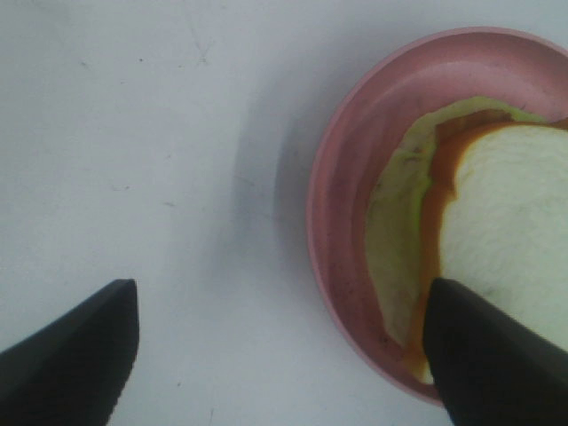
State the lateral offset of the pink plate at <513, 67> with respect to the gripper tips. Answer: Estimate: 0.136 m right.
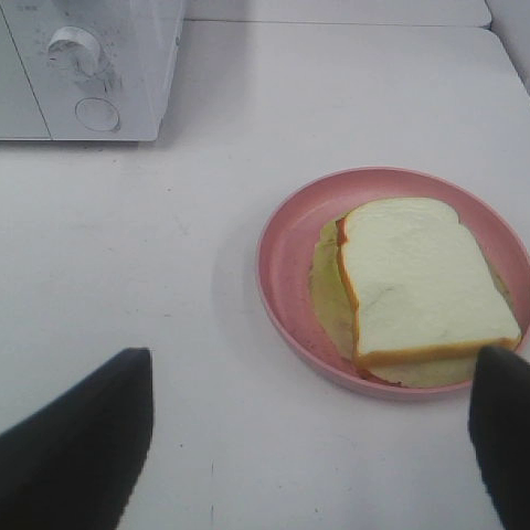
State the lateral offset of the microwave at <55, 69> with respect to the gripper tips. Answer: Estimate: 0.200 m left.
